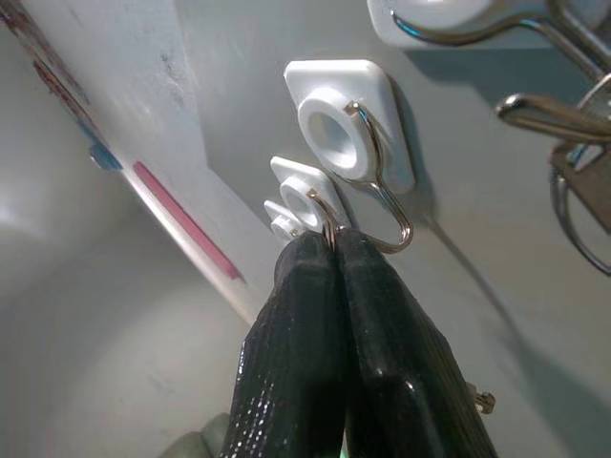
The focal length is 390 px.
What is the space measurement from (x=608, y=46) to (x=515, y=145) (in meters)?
0.026

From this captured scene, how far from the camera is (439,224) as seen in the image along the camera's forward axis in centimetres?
11.8

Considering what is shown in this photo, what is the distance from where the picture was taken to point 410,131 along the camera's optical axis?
0.102 m

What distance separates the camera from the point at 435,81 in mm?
84

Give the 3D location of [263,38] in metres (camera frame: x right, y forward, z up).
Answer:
(-0.014, 0.124, 0.061)

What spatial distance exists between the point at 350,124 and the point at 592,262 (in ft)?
0.207

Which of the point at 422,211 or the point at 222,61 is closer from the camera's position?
the point at 422,211

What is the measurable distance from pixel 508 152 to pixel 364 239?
0.036 meters

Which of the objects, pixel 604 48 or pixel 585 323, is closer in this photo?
pixel 604 48

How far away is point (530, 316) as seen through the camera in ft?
0.373

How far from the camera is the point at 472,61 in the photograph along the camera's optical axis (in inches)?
2.90

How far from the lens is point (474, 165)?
0.300 ft

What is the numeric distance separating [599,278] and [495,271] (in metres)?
0.031

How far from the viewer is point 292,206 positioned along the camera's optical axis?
184 mm

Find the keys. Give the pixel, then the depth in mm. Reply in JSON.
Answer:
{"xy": [573, 157], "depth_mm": 57}

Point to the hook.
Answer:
(392, 207)

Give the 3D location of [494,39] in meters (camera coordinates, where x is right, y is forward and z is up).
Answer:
(0.031, 0.063, 0.031)

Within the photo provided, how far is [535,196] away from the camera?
8.2 centimetres

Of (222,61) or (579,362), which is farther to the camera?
(222,61)
